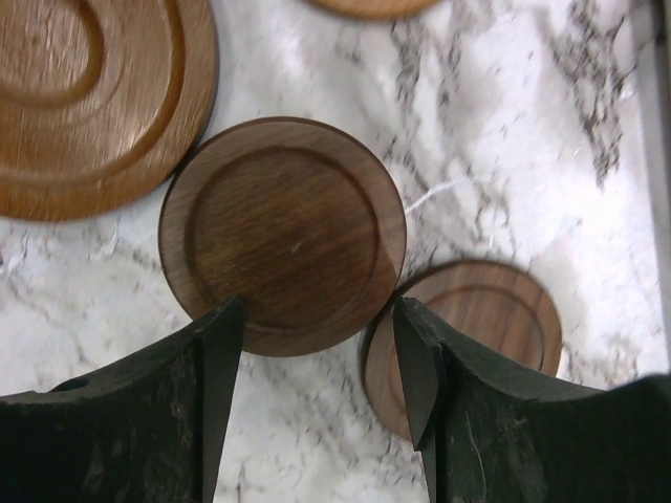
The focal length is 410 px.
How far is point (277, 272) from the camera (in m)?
0.15
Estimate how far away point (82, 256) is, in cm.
14.7
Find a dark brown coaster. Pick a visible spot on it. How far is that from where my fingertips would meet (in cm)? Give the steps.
Where the fingertips would meet: at (318, 304), depth ≈ 14.9 cm
Dark brown coaster: at (283, 217), depth ≈ 14.4 cm
Forward = object depth - fingertip depth = 14.4 - 14.9 = -0.5 cm
Right of the fingertips ≈ -1.2 cm
Down from the fingertips ≈ -3.1 cm
Distance = √(forward² + right² + down²) = √((-0.5)² + (-1.2)² + (-3.1)²) = 3.4 cm
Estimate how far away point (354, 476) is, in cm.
19.0
